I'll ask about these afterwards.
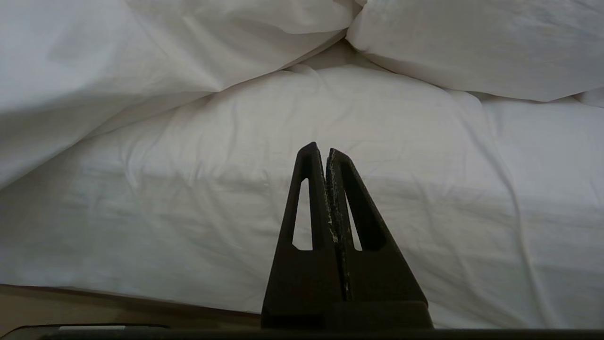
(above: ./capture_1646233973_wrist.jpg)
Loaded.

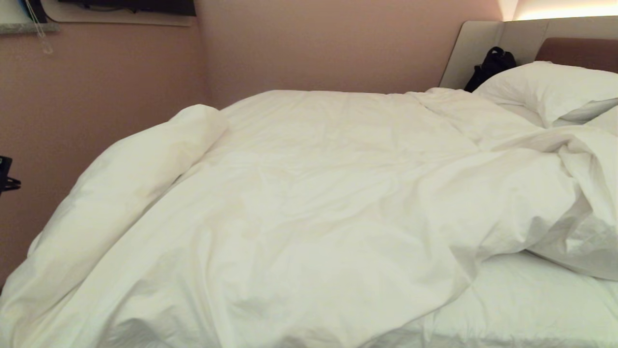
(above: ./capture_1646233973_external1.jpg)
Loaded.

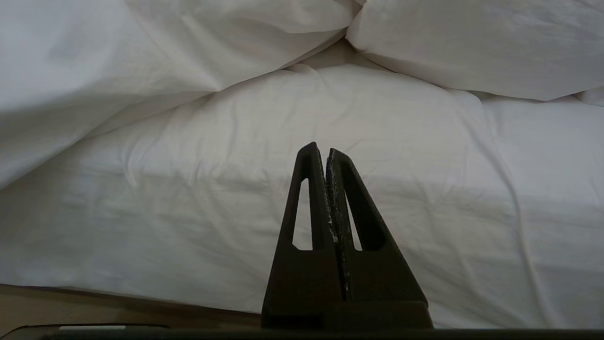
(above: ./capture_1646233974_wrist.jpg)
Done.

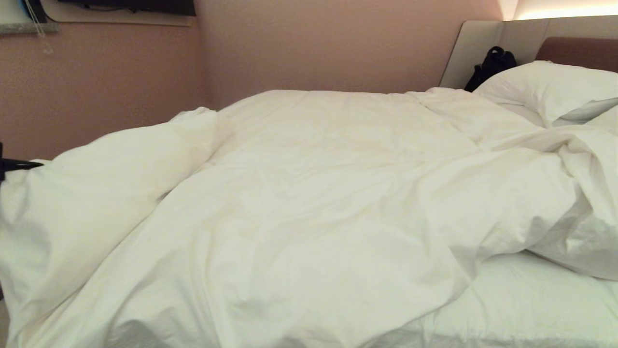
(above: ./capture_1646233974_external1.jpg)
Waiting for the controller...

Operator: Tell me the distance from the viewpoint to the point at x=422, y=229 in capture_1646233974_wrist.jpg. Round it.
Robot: Approx. 26 cm.
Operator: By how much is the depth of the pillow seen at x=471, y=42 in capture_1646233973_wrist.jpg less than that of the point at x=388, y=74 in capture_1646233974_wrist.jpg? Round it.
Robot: 6 cm.
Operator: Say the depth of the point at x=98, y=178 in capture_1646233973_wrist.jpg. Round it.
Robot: Approx. 30 cm.
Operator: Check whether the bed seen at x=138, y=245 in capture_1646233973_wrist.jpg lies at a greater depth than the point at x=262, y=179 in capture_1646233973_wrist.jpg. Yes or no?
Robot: Yes.
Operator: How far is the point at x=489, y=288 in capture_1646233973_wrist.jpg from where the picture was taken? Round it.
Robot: Approx. 28 cm.
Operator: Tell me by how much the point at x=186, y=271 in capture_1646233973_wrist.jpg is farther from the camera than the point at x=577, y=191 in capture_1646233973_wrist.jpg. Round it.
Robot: Approx. 10 cm.
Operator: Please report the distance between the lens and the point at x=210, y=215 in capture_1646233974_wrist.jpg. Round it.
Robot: Approx. 29 cm.
